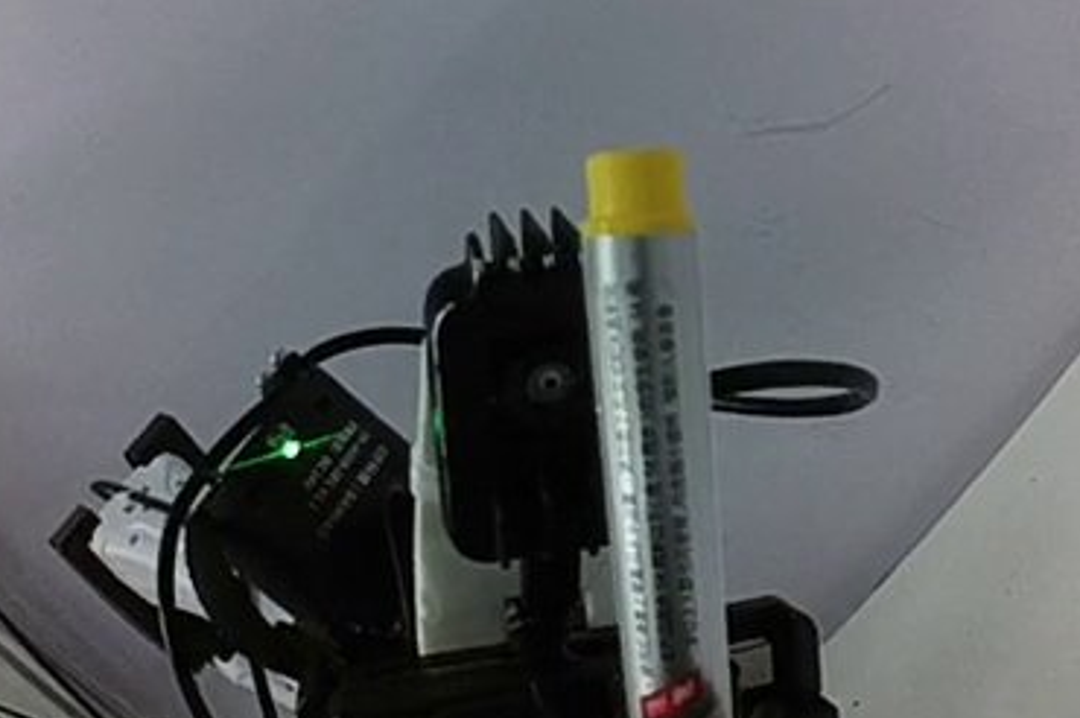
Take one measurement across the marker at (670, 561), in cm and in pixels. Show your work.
True size: about 1.0 cm
Opposite edges: (614, 567), (722, 556)
Size in pixels = sqrt((722 - 614)^2 + (567 - 556)^2) = 109 px
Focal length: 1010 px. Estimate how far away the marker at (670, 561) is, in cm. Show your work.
Depth = focal length * true size / size in pixels = 1010 * 1.0 / 109 = 9.3 cm
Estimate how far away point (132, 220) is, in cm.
60.5
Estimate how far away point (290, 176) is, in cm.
62.7
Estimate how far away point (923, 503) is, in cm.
74.9
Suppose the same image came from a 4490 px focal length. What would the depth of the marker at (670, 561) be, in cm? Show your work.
Depth = focal length * true size / size in pixels = 4490 * 1.0 / 109 = 41.2 cm
